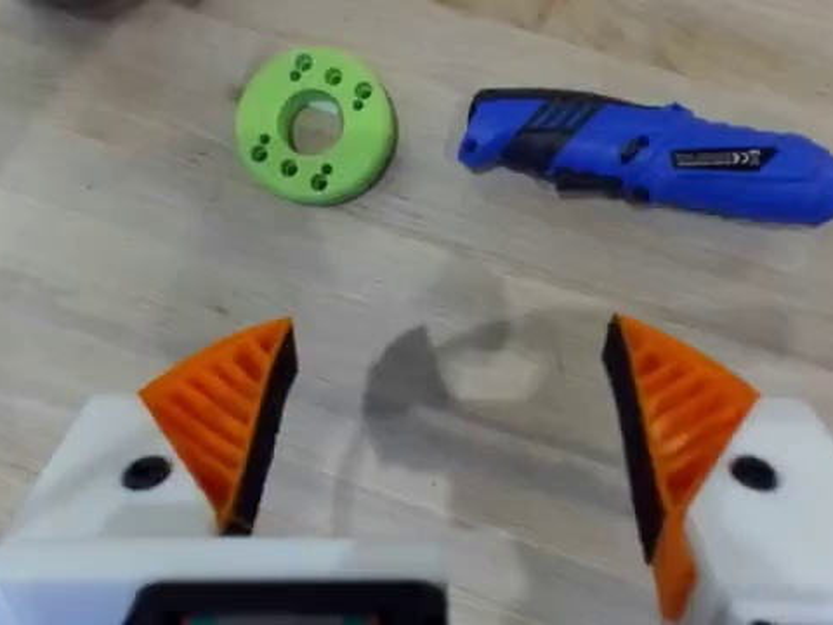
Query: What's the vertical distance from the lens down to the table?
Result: 36.9 cm.
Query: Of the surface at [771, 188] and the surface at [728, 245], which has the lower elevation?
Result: The surface at [728, 245].
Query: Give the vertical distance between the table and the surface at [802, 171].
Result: 4.1 cm.
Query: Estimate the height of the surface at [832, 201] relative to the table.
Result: 3.6 cm.
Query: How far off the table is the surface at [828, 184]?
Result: 4.0 cm.
